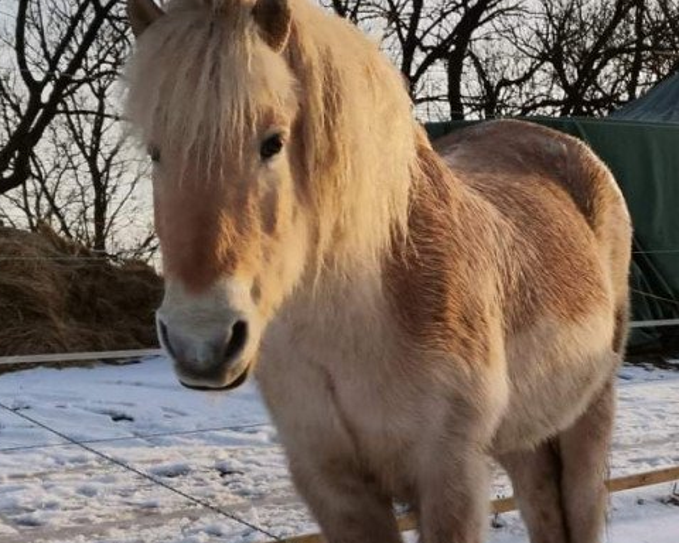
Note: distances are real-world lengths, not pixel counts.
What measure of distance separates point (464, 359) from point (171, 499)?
8.04 ft

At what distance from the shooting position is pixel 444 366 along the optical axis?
1871 mm

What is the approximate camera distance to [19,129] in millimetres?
8911

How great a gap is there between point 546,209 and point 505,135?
0.69m

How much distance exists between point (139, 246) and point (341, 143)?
702 centimetres

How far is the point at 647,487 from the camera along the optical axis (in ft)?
15.2

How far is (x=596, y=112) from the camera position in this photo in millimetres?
12703

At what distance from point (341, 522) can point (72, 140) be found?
8.62m

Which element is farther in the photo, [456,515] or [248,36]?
[456,515]

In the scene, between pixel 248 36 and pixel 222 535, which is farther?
pixel 222 535

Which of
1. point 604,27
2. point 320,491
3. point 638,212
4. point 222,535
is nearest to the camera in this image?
point 320,491

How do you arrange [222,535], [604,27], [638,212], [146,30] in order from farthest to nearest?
[604,27], [638,212], [222,535], [146,30]

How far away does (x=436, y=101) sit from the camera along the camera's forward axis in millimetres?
10621

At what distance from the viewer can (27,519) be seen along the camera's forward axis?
3603 mm

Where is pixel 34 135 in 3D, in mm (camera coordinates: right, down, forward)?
(-3279, -1468, 9257)

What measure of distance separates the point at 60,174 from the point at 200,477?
633cm

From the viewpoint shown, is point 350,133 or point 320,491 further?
point 320,491

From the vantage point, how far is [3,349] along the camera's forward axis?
6812mm

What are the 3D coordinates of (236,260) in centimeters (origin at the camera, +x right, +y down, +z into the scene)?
(-17, -2, 145)

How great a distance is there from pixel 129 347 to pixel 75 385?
4.18 ft

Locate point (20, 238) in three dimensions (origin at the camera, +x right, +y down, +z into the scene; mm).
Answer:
(-2918, -303, 7893)

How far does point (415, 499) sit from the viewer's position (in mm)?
1966

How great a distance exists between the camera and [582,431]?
2.99 m
